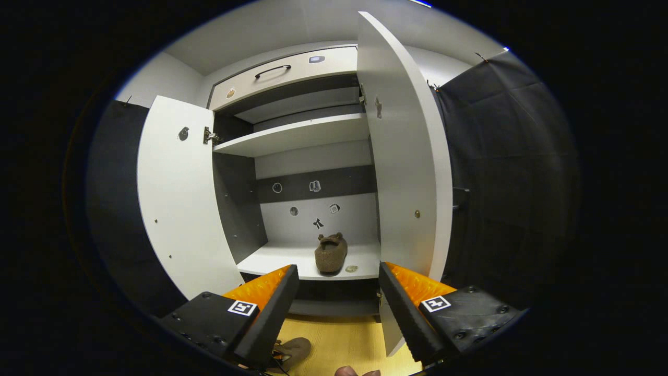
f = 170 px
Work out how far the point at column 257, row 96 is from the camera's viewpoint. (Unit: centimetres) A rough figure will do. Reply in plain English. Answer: Depth: 38 centimeters.
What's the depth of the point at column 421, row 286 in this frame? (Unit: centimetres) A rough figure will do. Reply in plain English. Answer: It's roughly 9 centimeters from the lens.
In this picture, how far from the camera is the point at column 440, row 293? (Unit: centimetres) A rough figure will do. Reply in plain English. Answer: It's about 7 centimeters away.
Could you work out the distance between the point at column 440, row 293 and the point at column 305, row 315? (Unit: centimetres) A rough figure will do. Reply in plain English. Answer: Straight line: 69 centimeters.
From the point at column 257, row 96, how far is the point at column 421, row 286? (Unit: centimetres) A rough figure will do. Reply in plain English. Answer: Around 57 centimeters.
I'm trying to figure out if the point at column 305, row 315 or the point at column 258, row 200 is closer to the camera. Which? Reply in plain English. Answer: The nearer one is the point at column 305, row 315.
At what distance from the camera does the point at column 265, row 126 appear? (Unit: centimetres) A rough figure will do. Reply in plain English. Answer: About 63 centimeters from the camera.
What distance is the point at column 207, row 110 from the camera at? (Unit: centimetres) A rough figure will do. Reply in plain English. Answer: It's roughly 35 centimeters from the lens.
